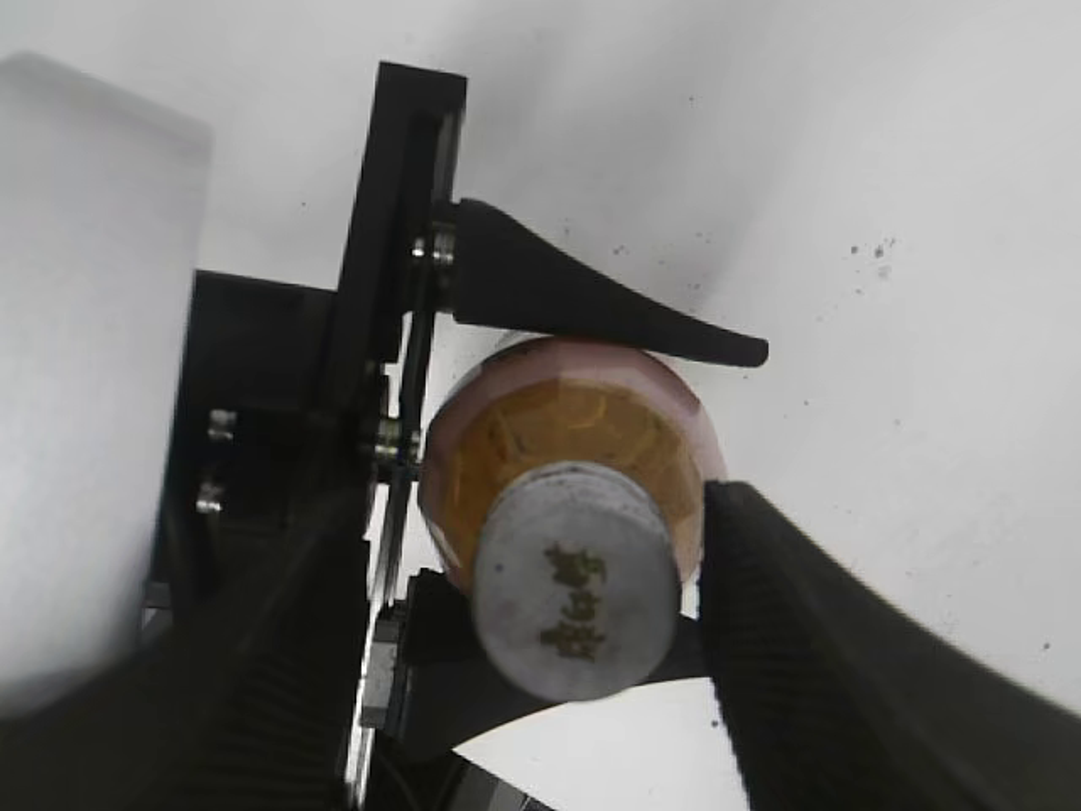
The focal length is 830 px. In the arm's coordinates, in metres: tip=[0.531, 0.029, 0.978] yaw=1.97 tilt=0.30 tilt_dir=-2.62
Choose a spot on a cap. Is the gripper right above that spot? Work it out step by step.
Cap: pixel (576, 583)
Where the gripper would land: (536, 548)
Error right in the picture ≈ 0.005 m
Error up in the picture ≈ -0.003 m
Picture right, in the arm's axes = (cos(yaw), sin(yaw)) = (cos(1.97), sin(1.97)) = (-0.389, 0.921)
Picture up, in the arm's axes = (-sin(yaw), cos(yaw)) = (-0.921, -0.389)
Move = error right × picture right + error up × picture up = 0.005 × (-0.389, 0.921) + (-0.003) × (-0.921, -0.389) = (0.001, 0.006) m
Goal = tip + move = (0.531, 0.029) + (0.001, 0.006) = (0.532, 0.035) m
Distance to move = √(0.001² + 0.006²) = 0.006 m
Lined up (within 0.02 m)? 0.006 < 0.02, so yes
